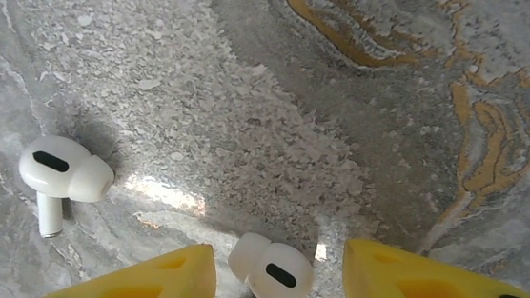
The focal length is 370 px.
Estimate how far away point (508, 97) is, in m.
0.08
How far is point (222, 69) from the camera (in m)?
0.09
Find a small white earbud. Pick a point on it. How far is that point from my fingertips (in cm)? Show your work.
Where the fingertips would meet: at (279, 259), depth ≈ 9.3 cm
Small white earbud: at (58, 168), depth ≈ 9.4 cm
Forward = object depth − fingertip depth = 9.4 − 9.3 = 0.1 cm
Right of the fingertips ≈ -5.6 cm
Down from the fingertips ≈ -2.3 cm
Distance = √(forward² + right² + down²) = √(0.1² + (-5.6)² + (-2.3)²) = 6.1 cm
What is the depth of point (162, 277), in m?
0.07
